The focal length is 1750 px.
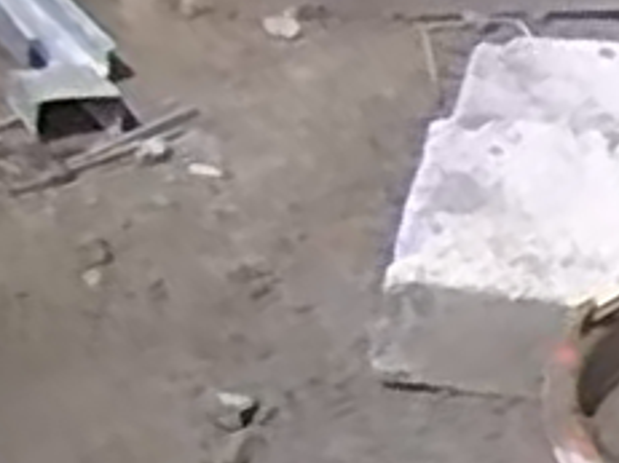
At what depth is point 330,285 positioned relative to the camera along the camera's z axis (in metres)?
1.302

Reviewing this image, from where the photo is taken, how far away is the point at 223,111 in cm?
154.7

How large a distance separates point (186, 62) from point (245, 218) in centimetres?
28.2

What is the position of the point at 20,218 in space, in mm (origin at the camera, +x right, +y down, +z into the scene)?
(-223, -10, 1404)

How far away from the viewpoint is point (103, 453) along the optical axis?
1.138 m

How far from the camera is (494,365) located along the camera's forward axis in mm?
1175

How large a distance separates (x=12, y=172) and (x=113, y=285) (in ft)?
0.603

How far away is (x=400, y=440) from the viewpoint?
3.780 ft

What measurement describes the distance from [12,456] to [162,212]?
319 millimetres

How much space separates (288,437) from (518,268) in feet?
0.614

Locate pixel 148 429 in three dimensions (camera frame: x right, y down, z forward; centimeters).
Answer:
(-10.4, 13.0, 116.0)

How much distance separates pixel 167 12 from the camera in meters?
1.712

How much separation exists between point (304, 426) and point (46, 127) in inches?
17.73

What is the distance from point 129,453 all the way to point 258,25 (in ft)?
2.092

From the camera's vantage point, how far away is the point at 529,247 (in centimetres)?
115.5

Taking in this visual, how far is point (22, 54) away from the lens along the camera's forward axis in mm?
1586

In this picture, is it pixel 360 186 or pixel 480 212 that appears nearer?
pixel 480 212

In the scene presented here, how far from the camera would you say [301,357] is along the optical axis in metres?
1.227

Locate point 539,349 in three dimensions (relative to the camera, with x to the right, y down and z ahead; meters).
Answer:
(0.154, 0.079, 1.166)
